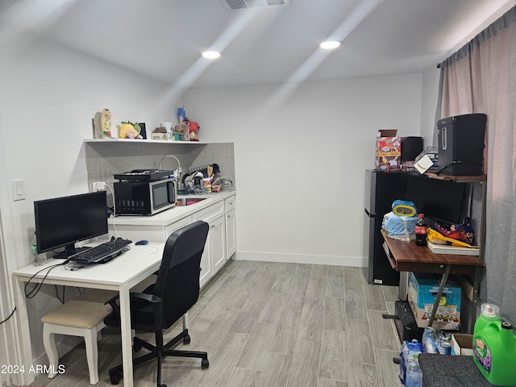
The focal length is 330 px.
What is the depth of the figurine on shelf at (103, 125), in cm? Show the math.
Edges: (103, 108), (103, 138)
Real size ≈ 25.1 cm
Apparent size = 138 - 108 = 30 px
Depth = focal length · real size / apparent size = 330 · 25.1 / 30 = 276.1 cm
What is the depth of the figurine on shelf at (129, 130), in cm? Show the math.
Edges: (117, 129), (140, 129)
Real size ≈ 21.4 cm
Apparent size = 140 - 117 = 23 px
Depth = focal length · real size / apparent size = 330 · 21.4 / 23 = 307.0 cm
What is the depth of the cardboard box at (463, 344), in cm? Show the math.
Edges: (462, 333), (462, 355)
Real size ≈ 12.6 cm
Apparent size = 355 - 333 = 22 px
Depth = focal length · real size / apparent size = 330 · 12.6 / 22 = 189.0 cm
